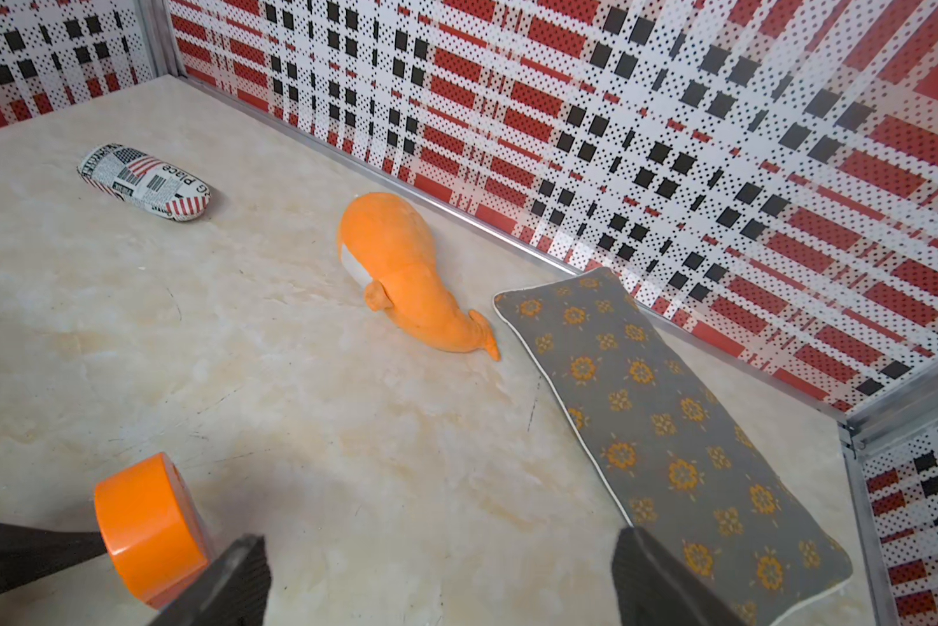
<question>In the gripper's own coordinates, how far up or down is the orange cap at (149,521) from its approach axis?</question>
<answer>Down 3.4 in</answer>
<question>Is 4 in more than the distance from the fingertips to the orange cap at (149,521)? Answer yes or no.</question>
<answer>No</answer>
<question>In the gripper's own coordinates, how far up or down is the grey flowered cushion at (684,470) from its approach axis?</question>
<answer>Down 7.5 in</answer>
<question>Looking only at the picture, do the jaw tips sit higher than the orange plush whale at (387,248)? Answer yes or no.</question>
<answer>No</answer>
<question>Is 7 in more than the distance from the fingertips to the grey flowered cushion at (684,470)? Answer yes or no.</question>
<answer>No</answer>
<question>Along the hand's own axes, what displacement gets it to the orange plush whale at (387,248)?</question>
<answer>Left 2.2 in / down 1.9 in / forward 14.7 in</answer>
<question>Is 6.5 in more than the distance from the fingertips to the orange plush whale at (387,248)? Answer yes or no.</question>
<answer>No</answer>
